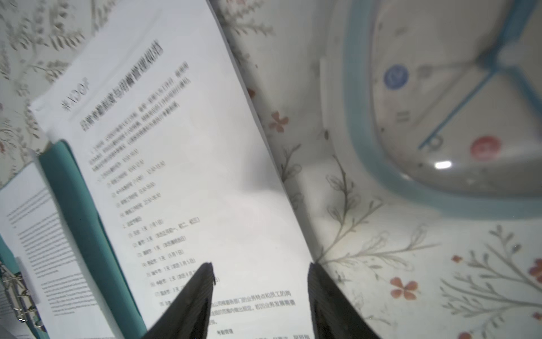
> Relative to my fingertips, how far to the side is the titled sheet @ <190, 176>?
Something like 0.051 meters to the left.
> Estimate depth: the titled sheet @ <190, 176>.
0.144 meters from the camera.
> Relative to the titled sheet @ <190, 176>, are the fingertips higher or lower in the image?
The fingertips are lower in the image.
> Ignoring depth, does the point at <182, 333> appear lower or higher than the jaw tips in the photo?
In the photo, the point at <182, 333> appears lower than the jaw tips.
